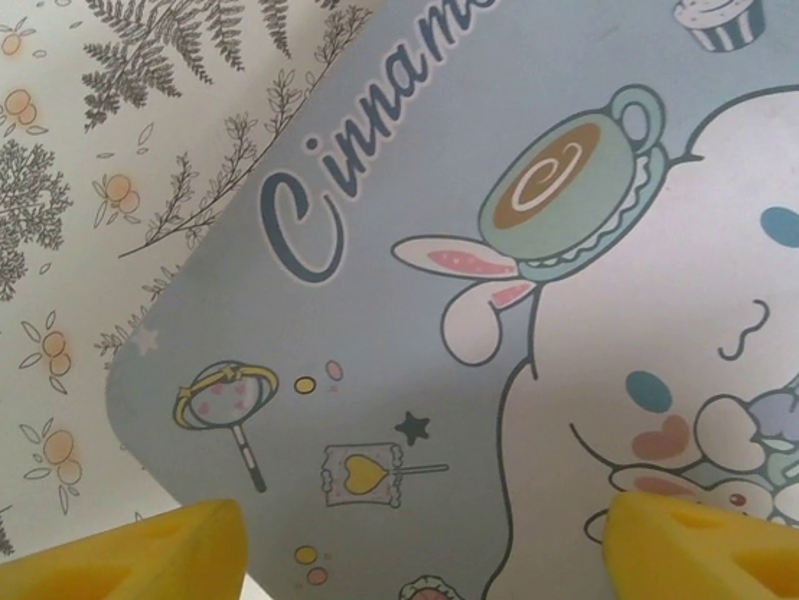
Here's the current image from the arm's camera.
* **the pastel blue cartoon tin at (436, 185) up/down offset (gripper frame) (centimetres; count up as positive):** 4.9
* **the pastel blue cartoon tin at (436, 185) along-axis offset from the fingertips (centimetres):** 3.0
